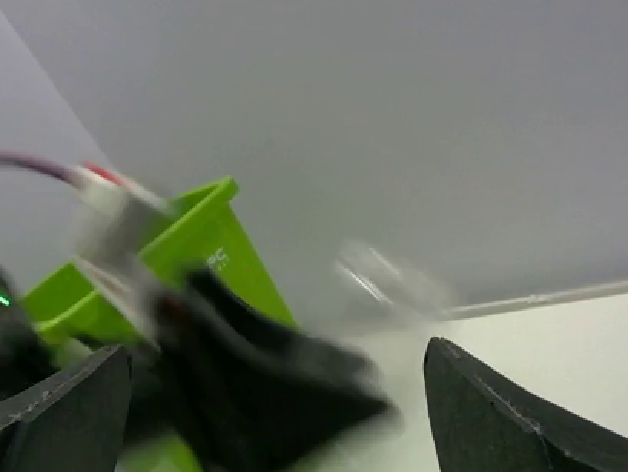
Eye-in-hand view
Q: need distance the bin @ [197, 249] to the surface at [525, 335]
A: 17.6 inches
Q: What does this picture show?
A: A blurry wrist-camera view shows a bright green bin, dark gripper parts and a blurred clear object in front of plain gray and white surfaces.
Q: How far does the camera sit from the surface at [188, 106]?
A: 38.7 inches
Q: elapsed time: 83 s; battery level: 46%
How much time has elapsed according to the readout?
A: The elapsed time is 83 seconds.
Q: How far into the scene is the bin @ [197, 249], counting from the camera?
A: 26.6 inches
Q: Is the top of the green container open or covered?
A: Open
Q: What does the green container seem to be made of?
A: Plastic
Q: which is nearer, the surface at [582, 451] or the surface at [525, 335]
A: the surface at [582, 451]
